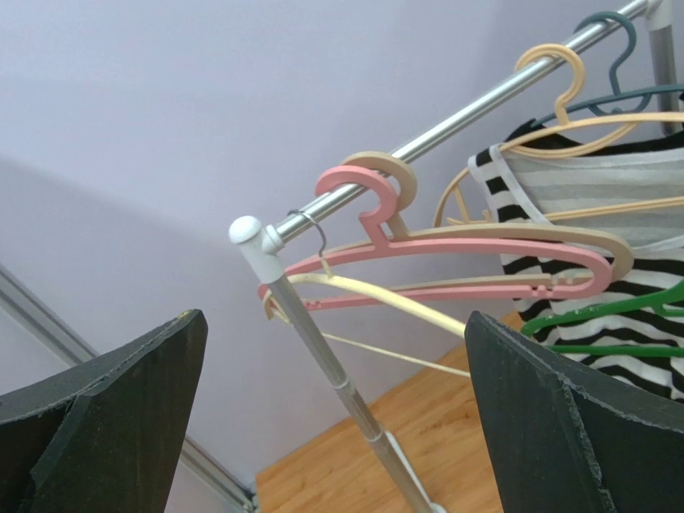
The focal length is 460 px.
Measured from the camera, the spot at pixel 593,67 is 0.782 m away.
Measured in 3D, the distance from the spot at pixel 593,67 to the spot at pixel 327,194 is 0.625 m.
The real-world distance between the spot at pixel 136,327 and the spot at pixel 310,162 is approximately 0.386 m.
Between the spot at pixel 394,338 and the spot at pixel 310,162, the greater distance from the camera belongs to the spot at pixel 394,338.
